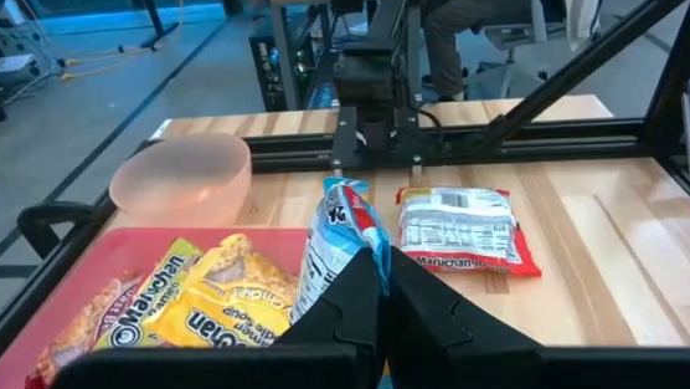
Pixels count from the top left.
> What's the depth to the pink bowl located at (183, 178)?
0.54 metres
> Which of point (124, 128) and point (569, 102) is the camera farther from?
point (124, 128)
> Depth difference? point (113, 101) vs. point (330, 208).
2.92 metres
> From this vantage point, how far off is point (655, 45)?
2.68 metres
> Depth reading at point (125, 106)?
2.95 metres
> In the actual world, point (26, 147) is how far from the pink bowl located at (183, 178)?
2.79 metres
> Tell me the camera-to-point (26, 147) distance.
2.60 metres
